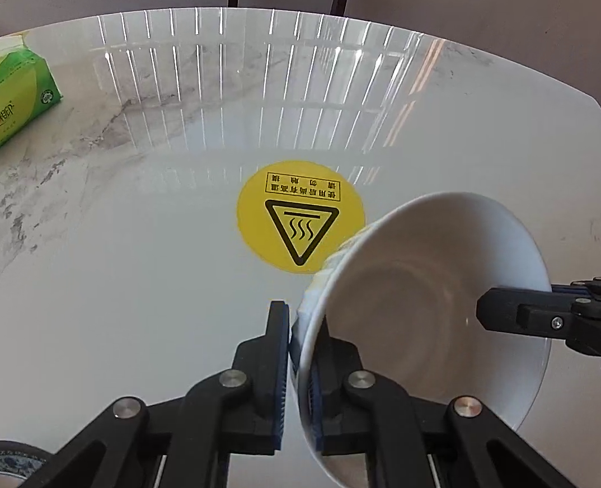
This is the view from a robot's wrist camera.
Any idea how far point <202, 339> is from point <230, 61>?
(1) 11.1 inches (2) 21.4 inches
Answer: (1) 11.1 inches
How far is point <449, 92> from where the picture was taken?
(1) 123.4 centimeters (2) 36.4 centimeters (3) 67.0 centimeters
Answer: (2) 36.4 centimeters
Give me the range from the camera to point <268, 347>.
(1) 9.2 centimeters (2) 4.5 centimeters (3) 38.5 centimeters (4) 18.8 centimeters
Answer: (1) 9.2 centimeters
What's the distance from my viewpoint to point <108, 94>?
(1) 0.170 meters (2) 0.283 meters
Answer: (2) 0.283 meters
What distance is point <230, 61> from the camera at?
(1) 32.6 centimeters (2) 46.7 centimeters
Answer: (1) 32.6 centimeters
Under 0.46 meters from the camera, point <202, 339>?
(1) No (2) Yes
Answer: (2) Yes
